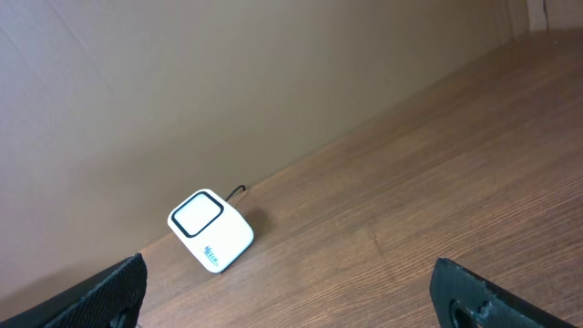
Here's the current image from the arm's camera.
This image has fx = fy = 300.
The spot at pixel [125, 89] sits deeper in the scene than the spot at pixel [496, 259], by 29.3 cm.
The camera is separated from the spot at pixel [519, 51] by 53.1 cm.
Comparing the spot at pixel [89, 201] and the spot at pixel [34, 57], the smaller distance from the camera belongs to the spot at pixel [34, 57].
